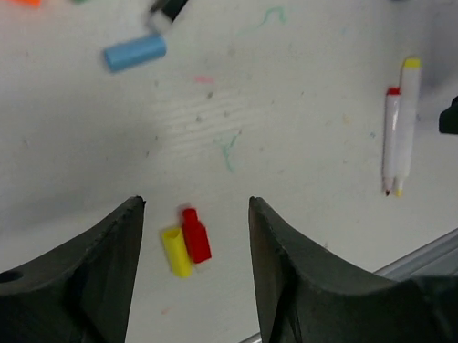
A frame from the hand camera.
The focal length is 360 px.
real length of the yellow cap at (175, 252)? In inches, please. About 1.3 inches, I think.
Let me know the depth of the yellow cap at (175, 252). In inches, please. The camera is 8.6 inches from the yellow cap at (175, 252).
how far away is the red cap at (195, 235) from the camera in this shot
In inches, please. Its depth is about 8.5 inches.
